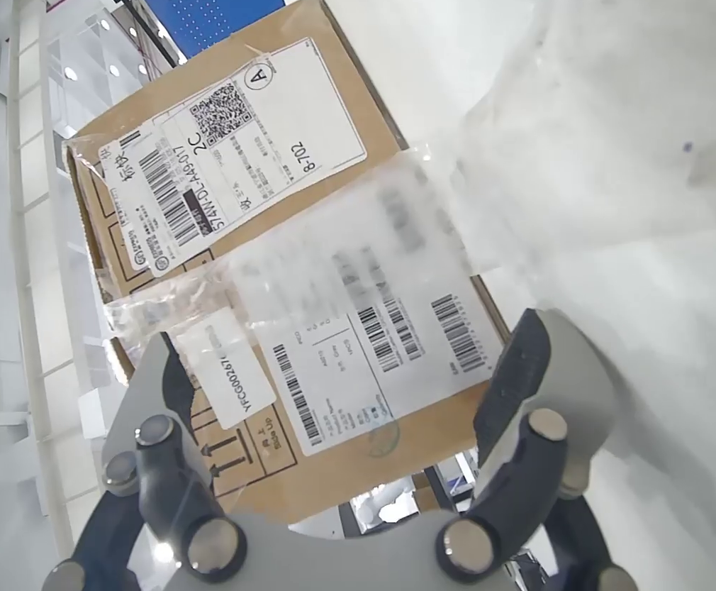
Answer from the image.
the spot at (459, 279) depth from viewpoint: 139 millimetres.
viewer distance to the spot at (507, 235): 102 millimetres.
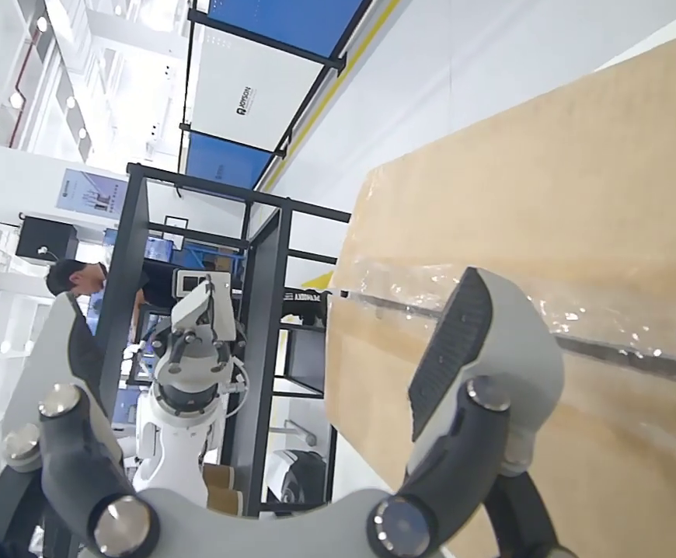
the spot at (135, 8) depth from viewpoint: 4651 millimetres.
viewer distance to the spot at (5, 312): 4100 millimetres.
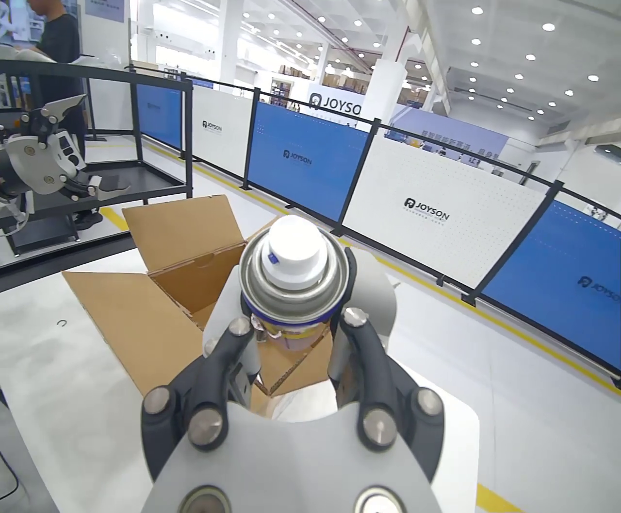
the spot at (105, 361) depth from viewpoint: 423 millimetres.
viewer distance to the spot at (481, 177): 1848 millimetres.
